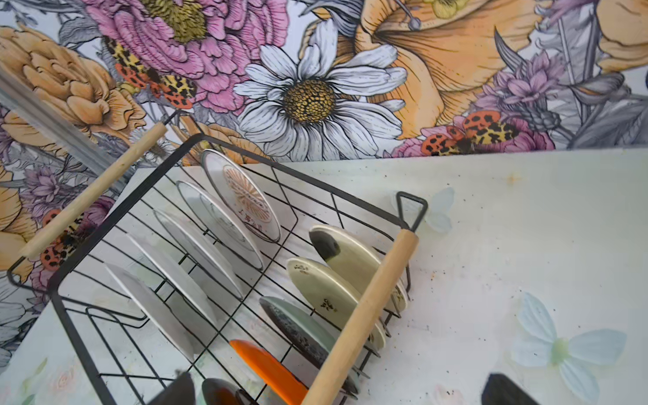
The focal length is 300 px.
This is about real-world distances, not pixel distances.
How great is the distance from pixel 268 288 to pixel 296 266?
0.515ft

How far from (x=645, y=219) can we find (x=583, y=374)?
0.695 ft

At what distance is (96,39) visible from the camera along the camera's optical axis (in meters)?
0.539

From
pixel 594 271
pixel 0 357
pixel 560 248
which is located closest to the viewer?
pixel 594 271

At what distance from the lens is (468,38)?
0.385 meters

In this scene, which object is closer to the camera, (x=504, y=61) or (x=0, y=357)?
(x=504, y=61)

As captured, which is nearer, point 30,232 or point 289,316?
point 289,316

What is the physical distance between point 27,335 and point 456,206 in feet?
3.103

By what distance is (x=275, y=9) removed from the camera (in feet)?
1.385

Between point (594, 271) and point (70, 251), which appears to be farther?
point (70, 251)

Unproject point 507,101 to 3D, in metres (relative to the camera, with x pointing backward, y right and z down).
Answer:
(-0.436, 0.276, -0.140)

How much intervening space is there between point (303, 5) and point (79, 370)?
2.206 feet

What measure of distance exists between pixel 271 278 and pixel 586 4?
0.531 meters

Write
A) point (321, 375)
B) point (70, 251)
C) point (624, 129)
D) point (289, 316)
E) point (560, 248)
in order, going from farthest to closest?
point (70, 251) → point (624, 129) → point (560, 248) → point (289, 316) → point (321, 375)

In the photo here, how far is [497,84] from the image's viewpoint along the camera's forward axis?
420 mm

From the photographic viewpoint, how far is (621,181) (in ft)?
1.294

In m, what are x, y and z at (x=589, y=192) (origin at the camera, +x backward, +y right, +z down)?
(-0.400, 0.377, -0.013)

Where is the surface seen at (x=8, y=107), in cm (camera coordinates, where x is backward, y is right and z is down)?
(-68.0, -66.7, -18.7)

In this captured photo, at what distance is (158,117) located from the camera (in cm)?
66.0

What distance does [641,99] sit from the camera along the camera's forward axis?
38.8cm

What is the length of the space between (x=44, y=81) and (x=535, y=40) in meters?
0.885

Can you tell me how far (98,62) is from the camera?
22.85 inches

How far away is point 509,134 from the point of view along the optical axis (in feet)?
1.567
